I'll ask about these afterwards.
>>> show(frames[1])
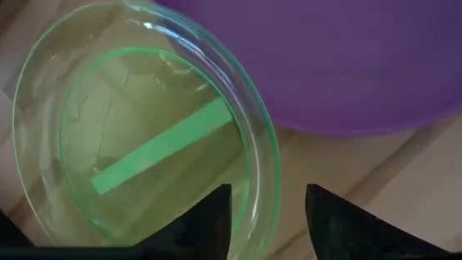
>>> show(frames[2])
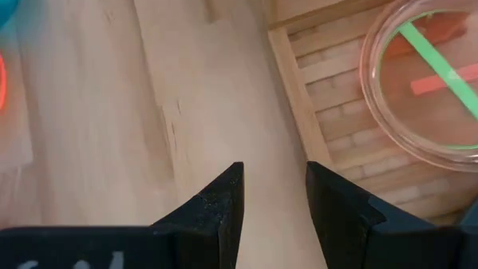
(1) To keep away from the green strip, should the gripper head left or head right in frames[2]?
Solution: left
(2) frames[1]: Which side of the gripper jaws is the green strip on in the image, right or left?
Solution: left
